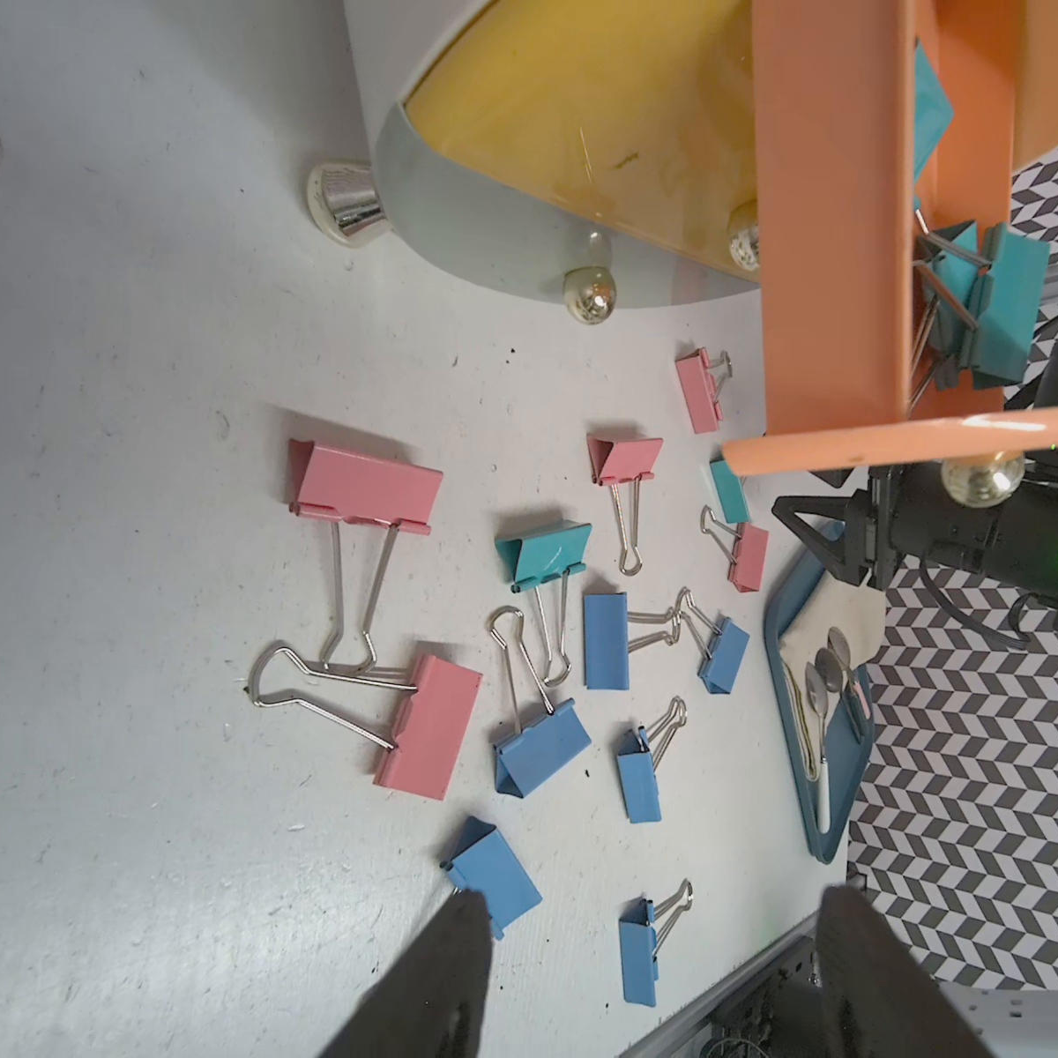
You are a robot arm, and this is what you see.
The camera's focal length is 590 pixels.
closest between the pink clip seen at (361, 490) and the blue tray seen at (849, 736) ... The pink clip
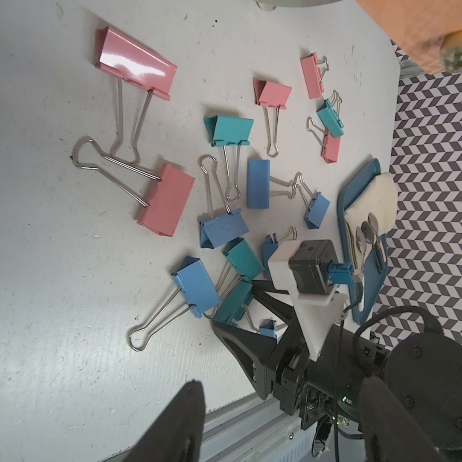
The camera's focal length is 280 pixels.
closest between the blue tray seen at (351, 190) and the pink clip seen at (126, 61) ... The pink clip
